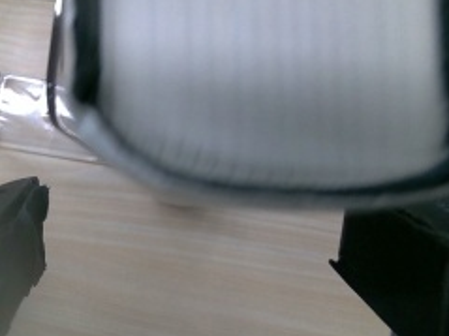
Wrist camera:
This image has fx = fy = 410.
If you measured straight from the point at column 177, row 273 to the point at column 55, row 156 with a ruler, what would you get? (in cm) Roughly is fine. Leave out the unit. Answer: 10
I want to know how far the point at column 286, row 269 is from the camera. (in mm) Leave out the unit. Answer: 250
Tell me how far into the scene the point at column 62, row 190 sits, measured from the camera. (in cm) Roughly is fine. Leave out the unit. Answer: 24
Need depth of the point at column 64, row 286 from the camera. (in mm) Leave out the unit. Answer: 236
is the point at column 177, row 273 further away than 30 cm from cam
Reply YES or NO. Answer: NO
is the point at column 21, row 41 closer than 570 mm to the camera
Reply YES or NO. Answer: YES
